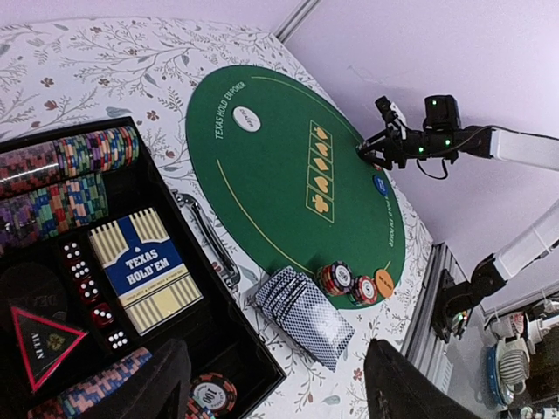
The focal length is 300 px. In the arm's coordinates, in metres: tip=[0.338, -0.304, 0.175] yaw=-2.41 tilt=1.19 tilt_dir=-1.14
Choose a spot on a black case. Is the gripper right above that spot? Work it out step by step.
Black case: at (224, 345)
Where the gripper would land: (154, 371)
Gap right in the picture ≈ 0.053 m
Gap up in the picture ≈ 0.030 m
Picture right, in the arm's axes = (cos(yaw), sin(yaw)) = (cos(-2.41), sin(-2.41)) = (-0.744, -0.668)
Picture up, in the arm's axes = (-sin(yaw), cos(yaw)) = (0.668, -0.744)
Move = gap right × picture right + gap up × picture up = 0.053 × (-0.744, -0.668) + 0.030 × (0.668, -0.744) = (-0.019, -0.058) m
New position = tip + move = (0.338, -0.304) + (-0.019, -0.058) = (0.319, -0.362) m
Length of the move = √((-0.019)² + (-0.058)²) = 0.061 m
Lined up (within 0.02 m)? 0.061 ≥ 0.02, so no
